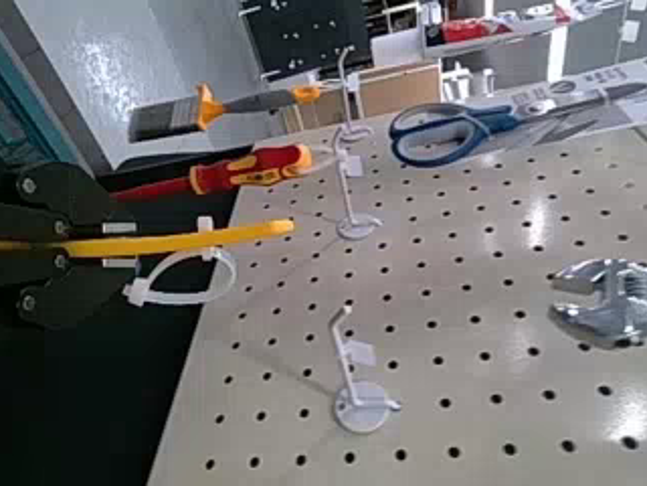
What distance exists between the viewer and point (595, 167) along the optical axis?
0.38 m

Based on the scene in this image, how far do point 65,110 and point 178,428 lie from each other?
0.52m

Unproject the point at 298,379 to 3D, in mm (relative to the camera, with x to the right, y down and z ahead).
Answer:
(-17, 92, 293)

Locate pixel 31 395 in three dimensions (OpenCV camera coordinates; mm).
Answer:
(-242, 127, 353)

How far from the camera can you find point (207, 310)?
36.1 centimetres

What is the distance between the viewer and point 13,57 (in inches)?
13.38

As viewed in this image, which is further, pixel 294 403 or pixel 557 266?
pixel 557 266

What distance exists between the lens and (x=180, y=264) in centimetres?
44.3

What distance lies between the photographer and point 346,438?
25.5cm

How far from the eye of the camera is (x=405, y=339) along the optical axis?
297 millimetres

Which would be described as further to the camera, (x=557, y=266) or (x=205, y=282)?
(x=205, y=282)

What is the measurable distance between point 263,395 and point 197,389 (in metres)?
0.05

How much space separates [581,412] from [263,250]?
0.27 metres

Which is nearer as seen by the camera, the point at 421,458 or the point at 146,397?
the point at 421,458

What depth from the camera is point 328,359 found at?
299 millimetres

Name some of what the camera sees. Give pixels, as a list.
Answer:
- yellow handle (126, 244)

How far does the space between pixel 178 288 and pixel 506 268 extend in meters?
0.29

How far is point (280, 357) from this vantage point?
1.015ft
